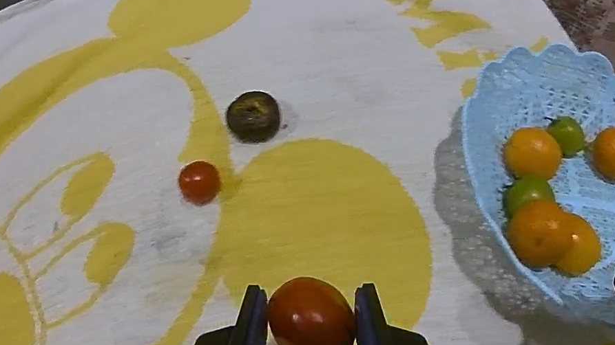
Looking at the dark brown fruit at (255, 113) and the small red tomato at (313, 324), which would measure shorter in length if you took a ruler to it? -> small red tomato
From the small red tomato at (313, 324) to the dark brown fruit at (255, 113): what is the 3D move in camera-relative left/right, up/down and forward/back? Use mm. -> left by 40, up by 92 and forward by 175
